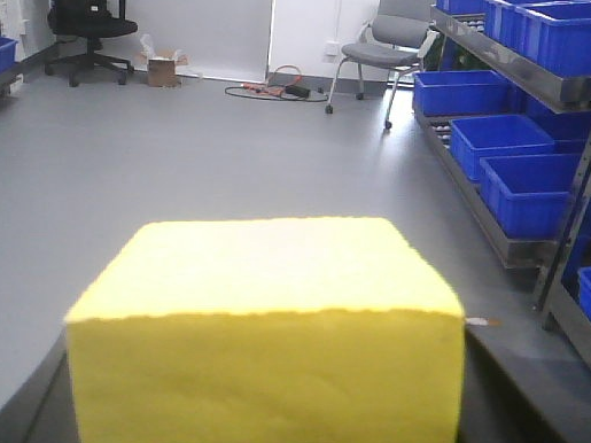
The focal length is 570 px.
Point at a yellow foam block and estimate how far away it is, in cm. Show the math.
Pixel: (262, 362)
Endpoints: (70, 361), (461, 361)
Size in pixels = 461 − 70 = 391 px
Physical size ≈ 5.3 cm
Depth = focal length × physical size / size in pixels = 570 × 5.3 / 391 = 7.7 cm
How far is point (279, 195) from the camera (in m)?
2.60
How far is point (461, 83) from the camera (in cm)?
334.6
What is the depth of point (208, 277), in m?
0.08
